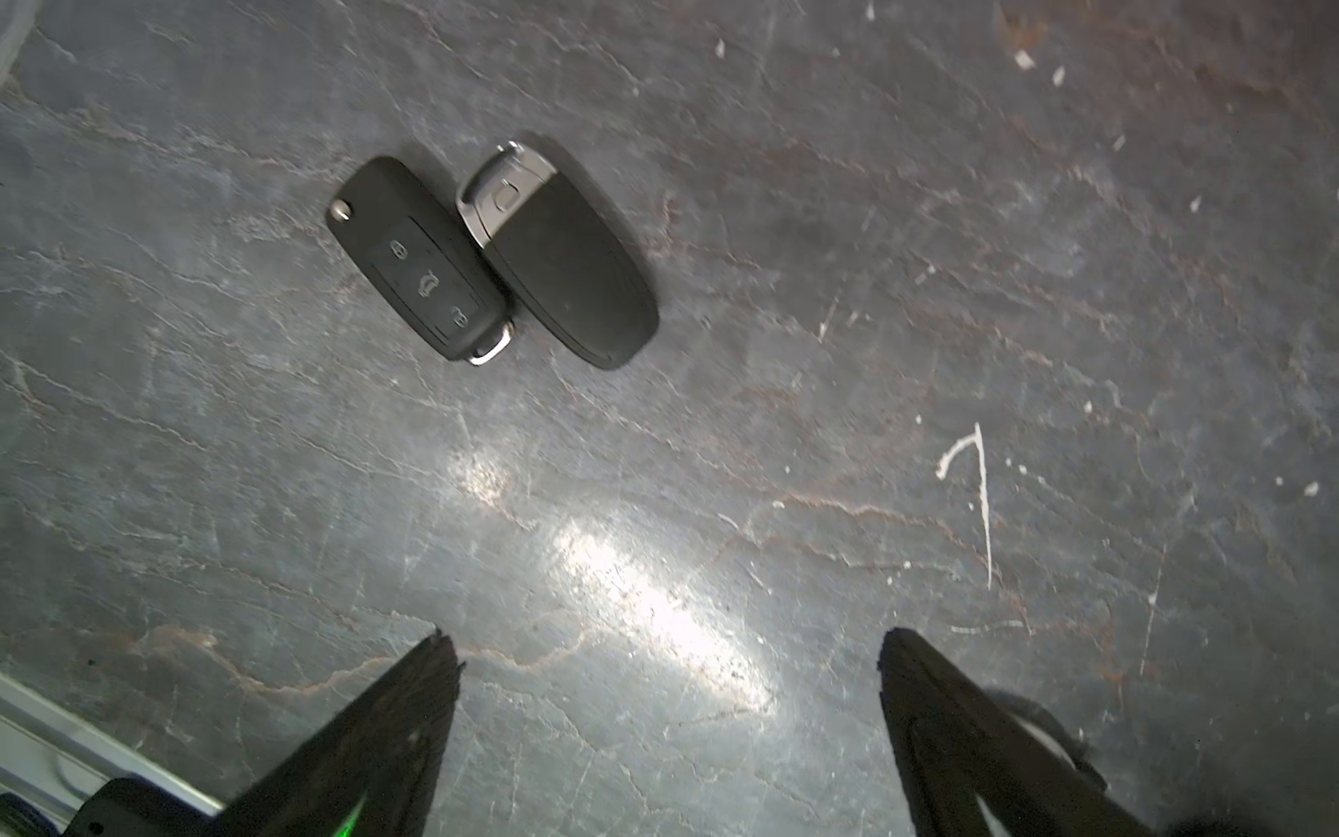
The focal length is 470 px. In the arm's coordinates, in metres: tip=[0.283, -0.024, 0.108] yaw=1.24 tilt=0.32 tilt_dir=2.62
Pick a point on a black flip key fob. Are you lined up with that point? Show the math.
Black flip key fob: at (402, 236)
Going straight down, the gripper lands at: (653, 493)
Gap right in the picture: about -0.083 m
Gap up in the picture: about 0.092 m
Picture right, in the arm's axes = (cos(yaw), sin(yaw)) = (cos(1.24), sin(1.24)) = (0.325, 0.946)
Picture up, in the arm's axes = (-sin(yaw), cos(yaw)) = (-0.946, 0.325)
Move = gap right * picture right + gap up * picture up = -0.083 * (0.325, 0.946) + 0.092 * (-0.946, 0.325) = (-0.114, -0.049) m
Goal = tip + move = (0.283, -0.024) + (-0.114, -0.049) = (0.169, -0.073) m
Distance to move = sqrt((-0.114)^2 + (-0.049)^2) = 0.124 m
Lined up (within 0.02 m)? 0.124 >= 0.02, so no
